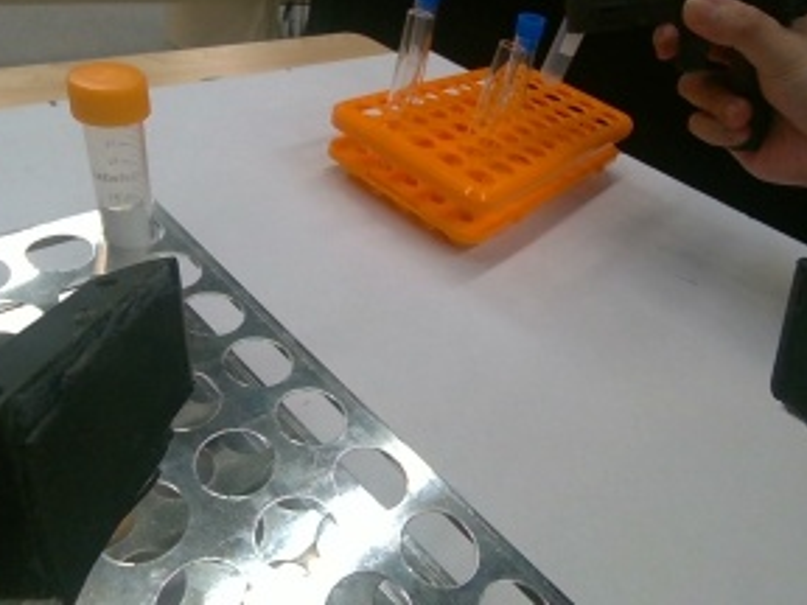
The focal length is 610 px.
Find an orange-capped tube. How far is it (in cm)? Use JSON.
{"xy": [105, 85], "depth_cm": 16.5}
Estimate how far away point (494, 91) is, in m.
0.36
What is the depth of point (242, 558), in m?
0.13
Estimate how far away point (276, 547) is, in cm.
13.2
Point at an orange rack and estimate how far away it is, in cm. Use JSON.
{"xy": [460, 175], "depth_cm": 35.0}
